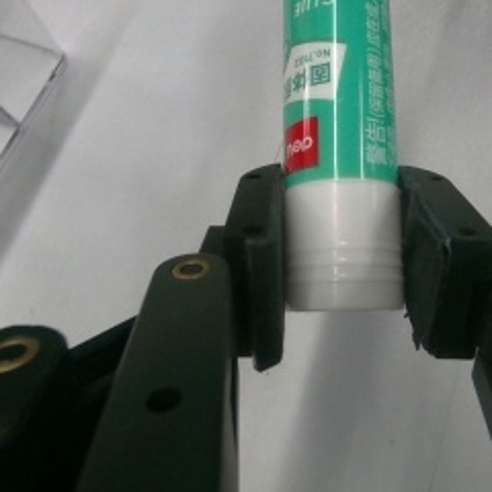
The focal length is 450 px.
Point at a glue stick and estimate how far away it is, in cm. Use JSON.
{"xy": [343, 269], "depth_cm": 8.1}
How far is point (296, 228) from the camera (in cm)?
8.6
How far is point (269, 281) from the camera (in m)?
0.073
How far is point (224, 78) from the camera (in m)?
0.202
